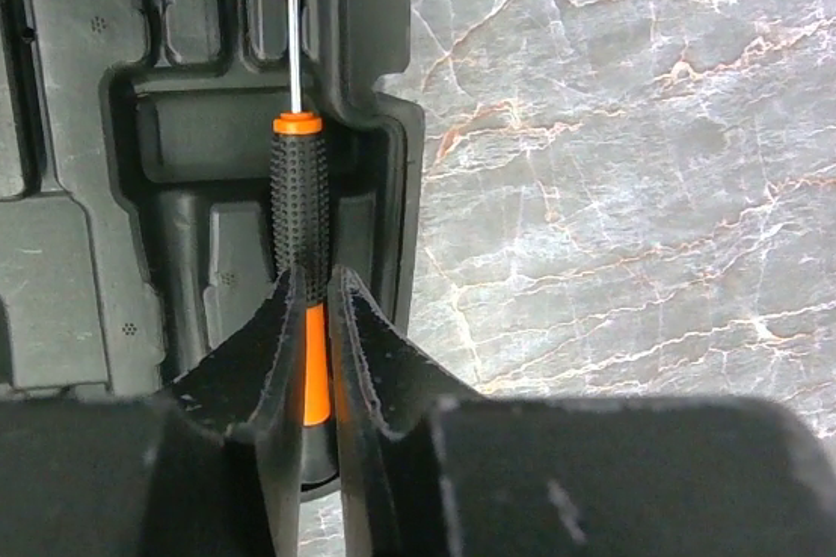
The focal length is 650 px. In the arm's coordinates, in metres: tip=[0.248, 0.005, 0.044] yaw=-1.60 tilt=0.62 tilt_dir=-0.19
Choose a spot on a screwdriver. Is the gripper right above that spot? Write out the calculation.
Screwdriver: pixel (299, 165)
Where the gripper would land: (307, 230)
Error right in the picture ≈ -0.004 m
Error up in the picture ≈ 0.025 m
Picture right, in the arm's axes = (cos(yaw), sin(yaw)) = (cos(-1.60), sin(-1.60)) = (-0.029, -1.000)
Picture up, in the arm's axes = (-sin(yaw), cos(yaw)) = (1.000, -0.029)
Move = error right × picture right + error up × picture up = -0.004 × (-0.029, -1.000) + 0.025 × (1.000, -0.029) = (0.025, 0.003) m
New position = tip + move = (0.248, 0.005) + (0.025, 0.003) = (0.273, 0.008) m
Length of the move = √(0.025² + 0.003²) = 0.025 m
Lined up (within 0.02 m)? 0.025 ≥ 0.02, so no
